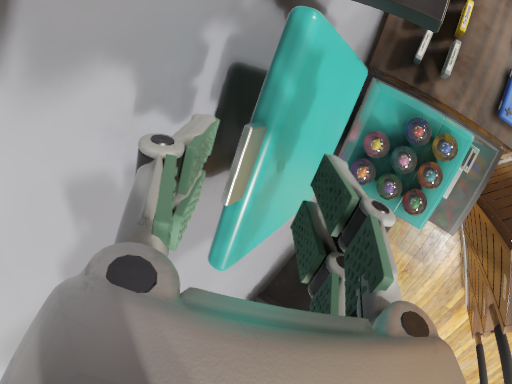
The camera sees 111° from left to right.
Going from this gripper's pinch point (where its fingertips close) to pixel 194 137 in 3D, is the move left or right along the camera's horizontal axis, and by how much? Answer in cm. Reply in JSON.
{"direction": "left", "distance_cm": 2.4}

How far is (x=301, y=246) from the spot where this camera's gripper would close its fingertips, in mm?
36

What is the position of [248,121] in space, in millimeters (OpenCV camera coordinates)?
(-7, -70, 256)

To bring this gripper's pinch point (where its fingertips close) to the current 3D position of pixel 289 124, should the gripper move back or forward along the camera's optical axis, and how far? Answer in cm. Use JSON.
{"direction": "forward", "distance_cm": 2.0}

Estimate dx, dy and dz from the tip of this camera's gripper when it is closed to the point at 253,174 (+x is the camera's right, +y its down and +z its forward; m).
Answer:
(-0.002, -0.010, 0.025)

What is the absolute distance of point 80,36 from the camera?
8.3 centimetres

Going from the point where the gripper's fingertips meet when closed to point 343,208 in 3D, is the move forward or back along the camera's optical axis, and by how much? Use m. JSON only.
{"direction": "back", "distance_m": 0.029}

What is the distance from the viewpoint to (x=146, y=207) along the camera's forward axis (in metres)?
0.053

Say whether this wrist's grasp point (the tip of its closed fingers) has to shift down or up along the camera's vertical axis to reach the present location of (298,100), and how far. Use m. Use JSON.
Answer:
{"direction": "up", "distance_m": 0.051}

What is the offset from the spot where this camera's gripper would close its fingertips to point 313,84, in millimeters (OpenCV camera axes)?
(33, -64, 18)

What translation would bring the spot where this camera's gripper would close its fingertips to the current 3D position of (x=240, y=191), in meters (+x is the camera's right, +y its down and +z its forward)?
(-0.010, 0.000, 0.024)

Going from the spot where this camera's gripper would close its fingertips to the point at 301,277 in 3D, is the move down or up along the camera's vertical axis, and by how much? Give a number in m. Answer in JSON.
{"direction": "down", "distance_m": 0.040}

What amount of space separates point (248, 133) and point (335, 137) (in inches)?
6.75

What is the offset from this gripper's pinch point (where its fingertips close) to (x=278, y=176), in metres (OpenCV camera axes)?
(0.014, -0.011, 0.051)

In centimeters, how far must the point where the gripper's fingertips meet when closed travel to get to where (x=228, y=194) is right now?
2.4

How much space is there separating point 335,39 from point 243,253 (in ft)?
0.554

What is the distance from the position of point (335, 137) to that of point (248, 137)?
17.1cm

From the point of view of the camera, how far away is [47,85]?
3.25 inches

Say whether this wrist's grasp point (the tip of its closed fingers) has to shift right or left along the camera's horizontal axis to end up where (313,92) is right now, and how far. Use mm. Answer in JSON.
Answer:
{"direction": "right", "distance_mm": 35}

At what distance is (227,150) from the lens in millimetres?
251
